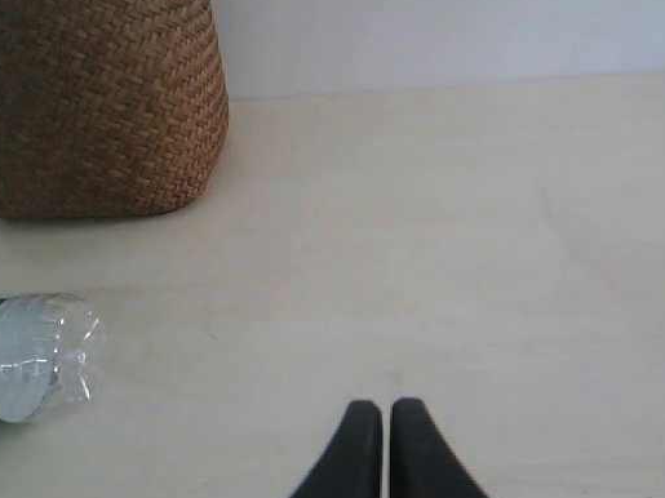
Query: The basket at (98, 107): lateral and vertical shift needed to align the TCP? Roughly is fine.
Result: 7 inches left, 1 inch up.
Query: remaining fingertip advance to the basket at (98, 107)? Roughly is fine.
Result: 13 inches.
